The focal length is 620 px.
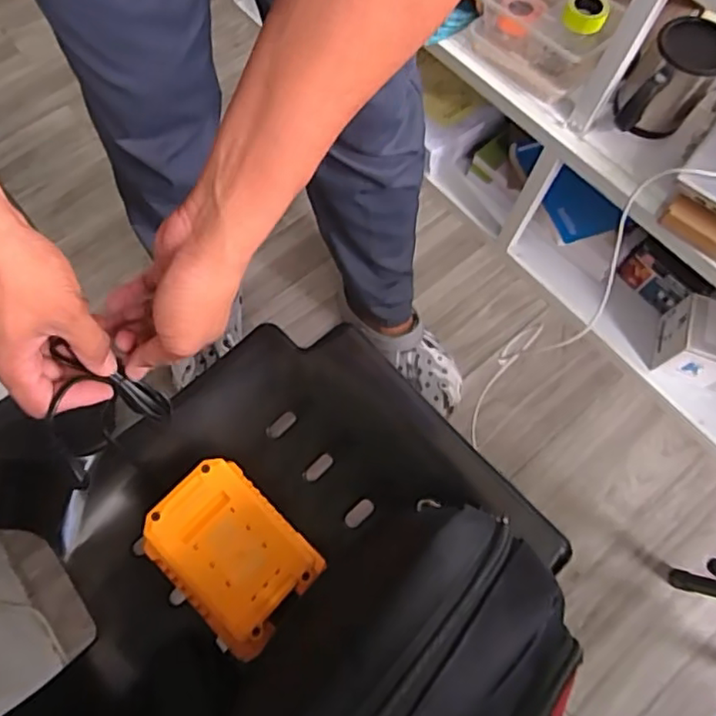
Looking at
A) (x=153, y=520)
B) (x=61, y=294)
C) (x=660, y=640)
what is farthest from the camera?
(x=660, y=640)

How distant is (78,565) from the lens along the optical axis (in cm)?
49.9

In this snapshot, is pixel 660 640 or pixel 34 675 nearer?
pixel 34 675

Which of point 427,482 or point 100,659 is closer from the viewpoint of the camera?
point 100,659

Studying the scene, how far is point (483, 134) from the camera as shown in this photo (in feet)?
3.525

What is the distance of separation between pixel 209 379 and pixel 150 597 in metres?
0.188

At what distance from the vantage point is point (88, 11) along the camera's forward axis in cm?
46.9

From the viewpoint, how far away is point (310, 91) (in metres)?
0.316

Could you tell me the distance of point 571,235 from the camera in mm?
985

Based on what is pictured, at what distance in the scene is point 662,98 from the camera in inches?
30.46

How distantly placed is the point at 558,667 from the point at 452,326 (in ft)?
2.419

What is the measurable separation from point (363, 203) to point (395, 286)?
0.165m

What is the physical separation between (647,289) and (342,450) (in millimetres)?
678

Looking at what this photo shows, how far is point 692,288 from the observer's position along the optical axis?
3.115 feet

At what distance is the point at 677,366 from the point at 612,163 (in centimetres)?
33.8

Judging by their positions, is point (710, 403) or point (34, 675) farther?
point (710, 403)

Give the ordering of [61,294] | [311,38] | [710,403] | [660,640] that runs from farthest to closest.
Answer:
[710,403], [660,640], [61,294], [311,38]

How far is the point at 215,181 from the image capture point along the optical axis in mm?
355

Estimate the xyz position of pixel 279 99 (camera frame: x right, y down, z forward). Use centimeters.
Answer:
(-4.4, -14.3, 32.4)

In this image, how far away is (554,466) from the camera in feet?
3.258

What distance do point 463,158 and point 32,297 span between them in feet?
2.941

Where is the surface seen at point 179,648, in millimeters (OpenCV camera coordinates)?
(-146, 230, 504)

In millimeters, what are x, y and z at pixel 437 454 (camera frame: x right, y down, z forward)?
(65, 80, 553)
